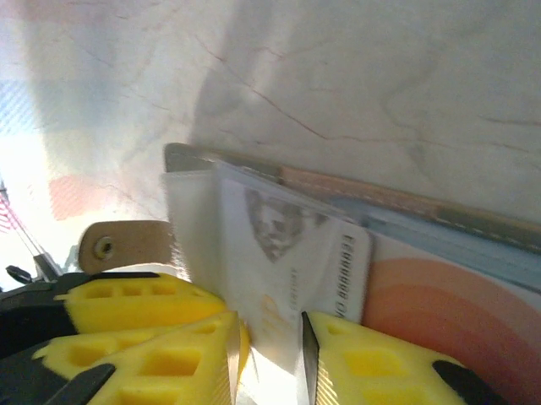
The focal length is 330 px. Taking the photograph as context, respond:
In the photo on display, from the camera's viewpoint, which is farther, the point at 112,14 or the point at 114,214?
the point at 114,214

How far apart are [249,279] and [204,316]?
0.03 metres

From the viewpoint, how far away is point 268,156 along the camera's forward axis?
10.3cm

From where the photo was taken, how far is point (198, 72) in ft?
0.38

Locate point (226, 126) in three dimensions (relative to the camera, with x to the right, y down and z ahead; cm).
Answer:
(-1.3, -2.6, 11.3)

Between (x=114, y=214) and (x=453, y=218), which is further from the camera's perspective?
(x=114, y=214)

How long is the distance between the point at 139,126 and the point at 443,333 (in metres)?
0.14

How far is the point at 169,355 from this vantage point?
7.0 cm

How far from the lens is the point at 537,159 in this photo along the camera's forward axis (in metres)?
0.06

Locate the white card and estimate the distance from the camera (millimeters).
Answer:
[287,253], 102 millimeters

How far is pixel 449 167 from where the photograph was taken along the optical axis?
0.07 meters

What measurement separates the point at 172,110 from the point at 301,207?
0.07 meters

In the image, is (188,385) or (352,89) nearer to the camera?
(188,385)

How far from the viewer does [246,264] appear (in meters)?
0.12

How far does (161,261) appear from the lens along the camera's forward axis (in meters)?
0.17

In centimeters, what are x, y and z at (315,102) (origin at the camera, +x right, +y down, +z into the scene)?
(1.3, -2.6, 8.6)

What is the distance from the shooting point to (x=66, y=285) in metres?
0.13

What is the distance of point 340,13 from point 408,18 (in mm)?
16
